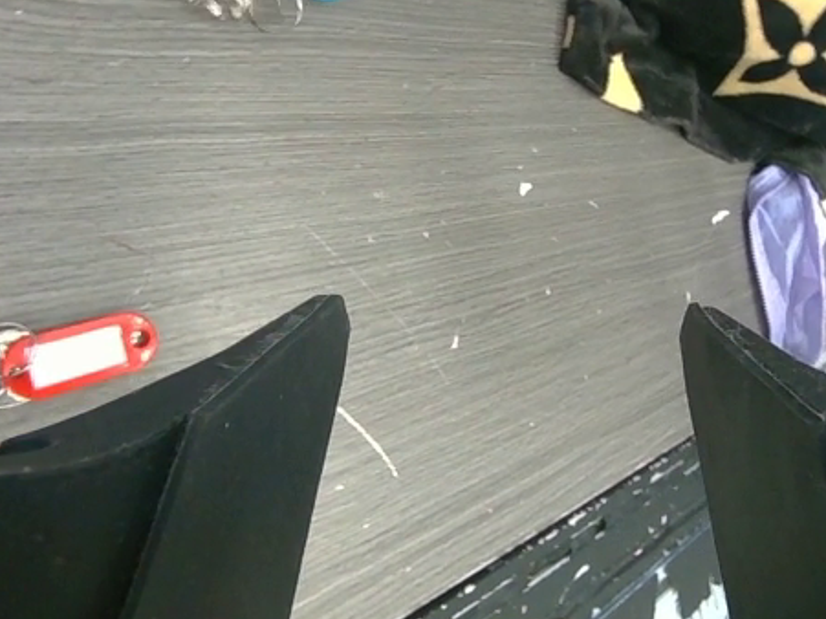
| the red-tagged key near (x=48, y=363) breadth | 2.2 cm. |
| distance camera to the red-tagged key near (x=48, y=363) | 23.8 cm. |
